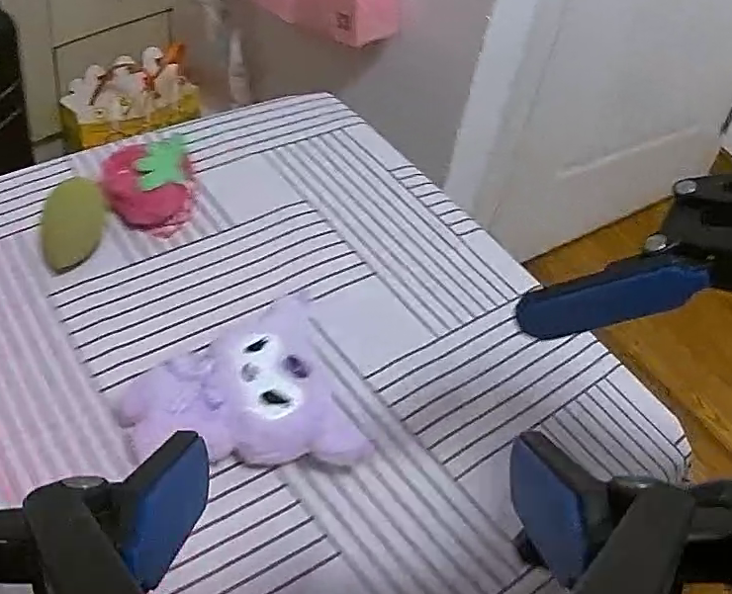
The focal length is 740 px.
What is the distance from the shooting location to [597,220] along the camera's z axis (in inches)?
59.21

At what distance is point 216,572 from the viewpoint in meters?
0.300

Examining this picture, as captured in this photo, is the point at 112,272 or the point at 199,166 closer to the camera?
the point at 112,272

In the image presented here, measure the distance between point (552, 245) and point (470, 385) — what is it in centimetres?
111.3

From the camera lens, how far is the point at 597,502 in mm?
108

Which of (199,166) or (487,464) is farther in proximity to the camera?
(199,166)

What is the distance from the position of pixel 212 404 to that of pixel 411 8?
79.0 centimetres

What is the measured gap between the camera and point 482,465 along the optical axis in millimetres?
361

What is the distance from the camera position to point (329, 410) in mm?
346

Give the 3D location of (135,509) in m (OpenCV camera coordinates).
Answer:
(-0.036, 0.033, 0.108)

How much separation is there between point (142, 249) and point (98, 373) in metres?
0.093

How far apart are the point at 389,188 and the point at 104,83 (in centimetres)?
94.7

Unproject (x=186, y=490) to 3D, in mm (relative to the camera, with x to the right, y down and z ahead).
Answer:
(-33, 36, 131)

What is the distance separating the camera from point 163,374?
1.132ft

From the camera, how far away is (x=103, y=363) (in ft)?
1.192

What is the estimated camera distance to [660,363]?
130.5cm

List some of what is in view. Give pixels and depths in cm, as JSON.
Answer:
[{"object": "green sponge", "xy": [72, 233], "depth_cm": 39.0}, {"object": "striped tablecloth", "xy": [404, 258], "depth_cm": 45.6}, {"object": "strawberry", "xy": [146, 184], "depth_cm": 41.1}, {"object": "purple plush", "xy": [250, 391], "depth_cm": 32.5}]

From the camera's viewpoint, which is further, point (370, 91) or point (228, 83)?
point (228, 83)
